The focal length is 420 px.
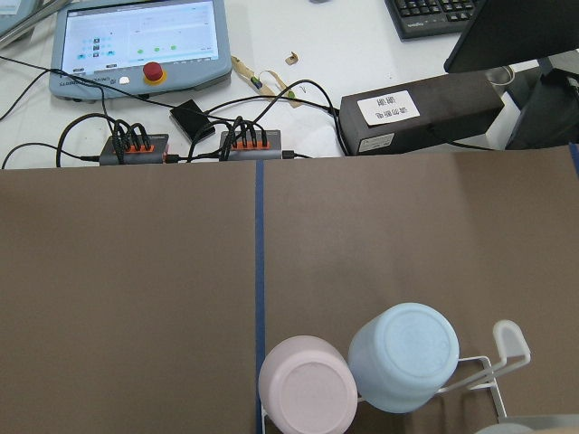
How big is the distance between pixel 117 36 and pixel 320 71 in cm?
35.6

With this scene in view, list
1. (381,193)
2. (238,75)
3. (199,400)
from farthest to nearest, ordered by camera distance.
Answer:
(238,75) → (381,193) → (199,400)

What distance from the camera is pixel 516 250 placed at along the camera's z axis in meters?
0.48

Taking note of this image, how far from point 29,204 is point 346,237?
0.38 meters

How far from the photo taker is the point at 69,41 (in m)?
0.72

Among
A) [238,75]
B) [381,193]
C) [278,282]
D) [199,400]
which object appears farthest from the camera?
[238,75]

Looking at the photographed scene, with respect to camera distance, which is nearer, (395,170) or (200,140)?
(395,170)

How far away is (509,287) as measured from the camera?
1.509 ft

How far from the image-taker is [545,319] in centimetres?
44.5

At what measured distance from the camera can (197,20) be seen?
73.6 centimetres

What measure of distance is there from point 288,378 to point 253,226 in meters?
0.24

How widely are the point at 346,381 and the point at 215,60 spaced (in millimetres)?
585

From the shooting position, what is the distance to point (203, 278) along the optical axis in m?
0.46

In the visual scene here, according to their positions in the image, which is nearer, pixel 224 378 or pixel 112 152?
pixel 224 378

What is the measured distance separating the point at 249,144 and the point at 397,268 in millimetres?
291

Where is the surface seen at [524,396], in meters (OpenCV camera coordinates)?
(0.231, 0.179, 0.413)

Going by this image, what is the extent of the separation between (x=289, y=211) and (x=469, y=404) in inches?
10.86

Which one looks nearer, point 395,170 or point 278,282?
point 278,282

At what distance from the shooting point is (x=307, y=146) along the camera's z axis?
0.66 m

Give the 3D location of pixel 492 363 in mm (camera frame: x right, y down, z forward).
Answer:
(206, 151, 427)

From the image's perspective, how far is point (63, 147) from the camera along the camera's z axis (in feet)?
2.15

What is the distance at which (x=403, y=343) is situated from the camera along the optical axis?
27.9cm

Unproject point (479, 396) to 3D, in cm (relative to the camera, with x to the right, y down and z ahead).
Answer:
(18.6, 17.9, 41.3)
